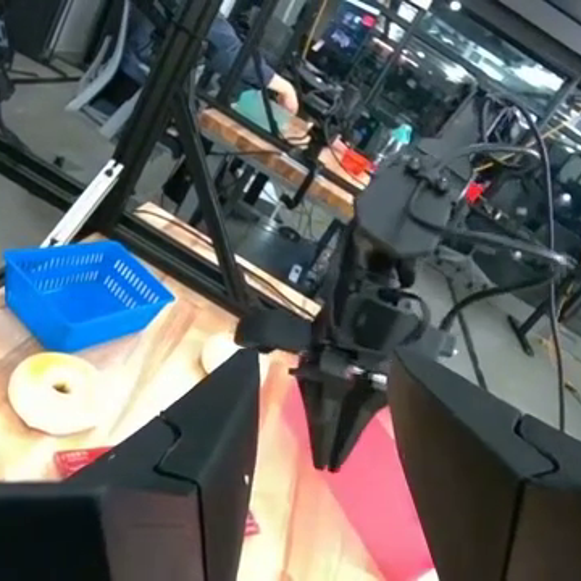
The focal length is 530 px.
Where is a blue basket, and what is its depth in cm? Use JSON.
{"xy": [86, 297], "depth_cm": 61.4}
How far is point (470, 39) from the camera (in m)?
3.497
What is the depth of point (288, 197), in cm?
171.4
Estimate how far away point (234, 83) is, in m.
1.900
